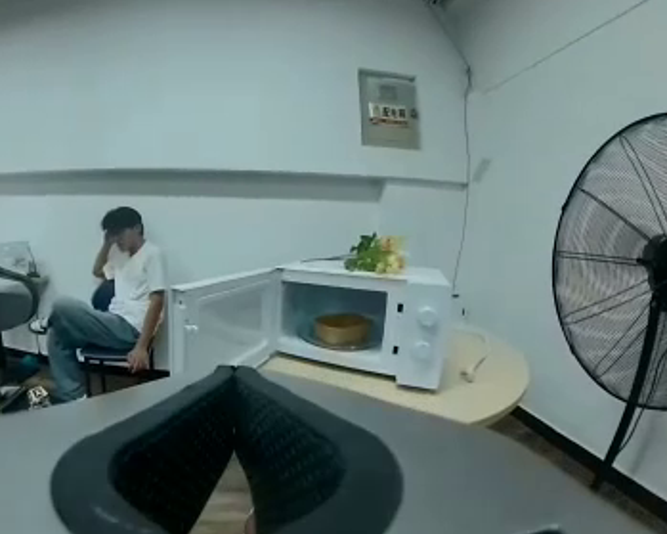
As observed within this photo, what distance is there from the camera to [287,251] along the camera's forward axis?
1881 mm

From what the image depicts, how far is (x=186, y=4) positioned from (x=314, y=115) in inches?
48.79

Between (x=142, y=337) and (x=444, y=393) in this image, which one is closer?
(x=444, y=393)

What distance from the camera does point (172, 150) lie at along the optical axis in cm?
145.5

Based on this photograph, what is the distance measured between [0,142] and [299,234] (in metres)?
2.30

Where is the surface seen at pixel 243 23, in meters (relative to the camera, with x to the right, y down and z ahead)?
(-0.491, -1.634, 1.478)

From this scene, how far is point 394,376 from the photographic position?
2.443 ft

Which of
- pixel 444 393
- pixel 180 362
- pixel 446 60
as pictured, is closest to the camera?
pixel 180 362

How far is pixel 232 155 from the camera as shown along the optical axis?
5.192 ft

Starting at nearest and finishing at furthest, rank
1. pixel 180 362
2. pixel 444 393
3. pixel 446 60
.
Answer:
pixel 180 362 → pixel 444 393 → pixel 446 60

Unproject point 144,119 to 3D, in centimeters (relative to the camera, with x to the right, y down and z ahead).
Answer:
(-112.3, -91.4, 136.3)

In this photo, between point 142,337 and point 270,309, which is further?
point 142,337

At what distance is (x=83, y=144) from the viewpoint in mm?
1246

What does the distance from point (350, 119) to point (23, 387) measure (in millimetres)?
2658

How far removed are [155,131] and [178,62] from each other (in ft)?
1.67

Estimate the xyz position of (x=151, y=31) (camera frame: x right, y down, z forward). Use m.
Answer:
(-1.105, -1.589, 1.275)

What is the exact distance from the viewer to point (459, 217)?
7.035 feet

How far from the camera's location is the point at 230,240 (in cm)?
174.7

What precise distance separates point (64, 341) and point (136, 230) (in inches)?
31.00

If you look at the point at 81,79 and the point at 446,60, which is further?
the point at 446,60

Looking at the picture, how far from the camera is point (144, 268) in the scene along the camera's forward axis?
136.1cm

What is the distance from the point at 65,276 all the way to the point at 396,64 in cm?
281.3

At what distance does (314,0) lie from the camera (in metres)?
1.62
